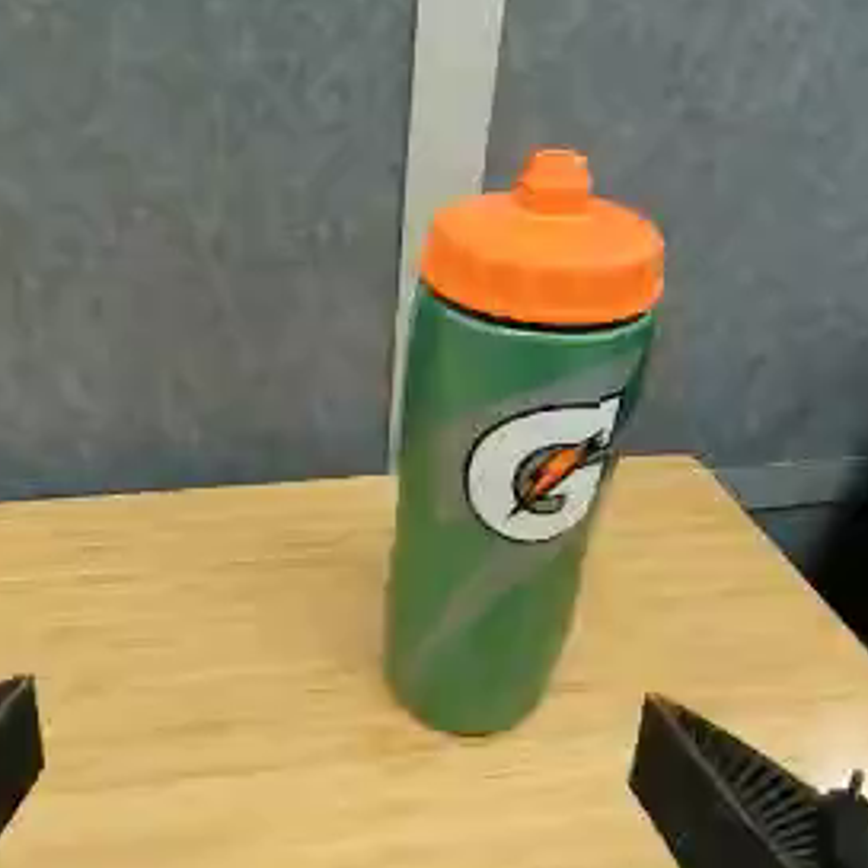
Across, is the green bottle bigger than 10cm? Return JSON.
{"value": false}
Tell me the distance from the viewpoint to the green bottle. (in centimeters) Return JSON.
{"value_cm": 25}
